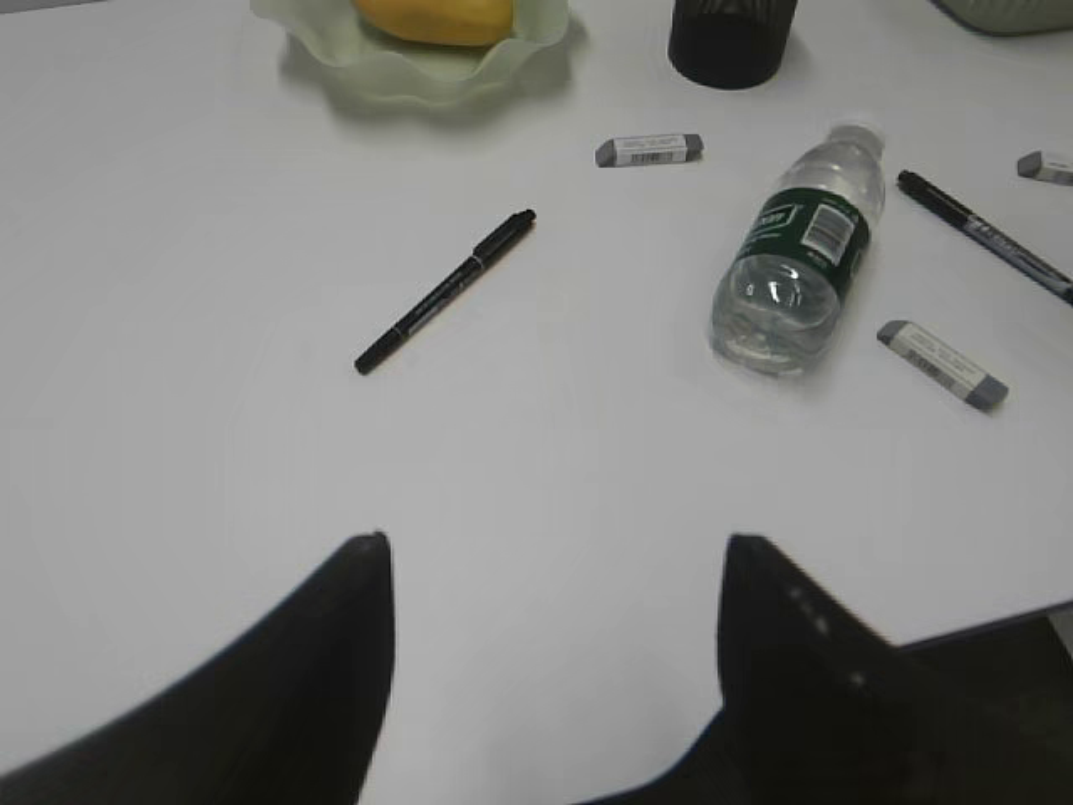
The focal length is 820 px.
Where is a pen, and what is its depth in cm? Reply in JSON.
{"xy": [490, 250], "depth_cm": 46.0}
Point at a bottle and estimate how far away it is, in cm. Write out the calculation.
Pixel: (780, 297)
Edge pixels: (753, 225), (858, 266)
Size in the image = sqrt((858 - 753)^2 + (266 - 225)^2) = 113 px
True size ≈ 5.4 cm
Distance = focal length * true size / size in the image = 820 * 5.4 / 113 = 39.2 cm
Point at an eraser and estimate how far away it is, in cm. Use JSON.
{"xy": [941, 361], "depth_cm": 41.8}
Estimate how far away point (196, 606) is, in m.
0.353
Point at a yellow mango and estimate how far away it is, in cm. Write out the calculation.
Pixel: (463, 24)
Edge pixels: (369, 22), (512, 22)
Size in the image = 512 - 369 = 143 px
True size ≈ 9.7 cm
Distance = focal length * true size / size in the image = 820 * 9.7 / 143 = 55.6 cm
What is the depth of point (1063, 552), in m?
0.370
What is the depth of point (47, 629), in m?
0.346
